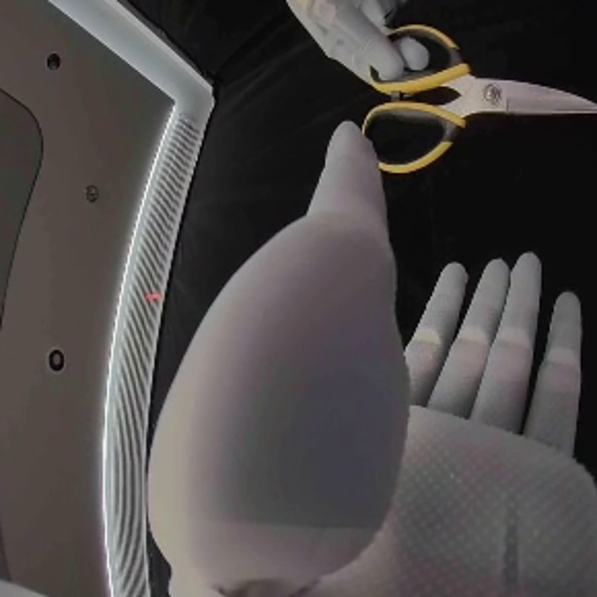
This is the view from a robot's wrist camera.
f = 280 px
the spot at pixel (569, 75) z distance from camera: 31 centimeters
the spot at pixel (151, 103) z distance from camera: 126 centimeters
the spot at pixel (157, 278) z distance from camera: 132 centimeters
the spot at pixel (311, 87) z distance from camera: 93 centimeters
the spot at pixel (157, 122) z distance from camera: 131 centimeters
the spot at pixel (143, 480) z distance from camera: 116 centimeters
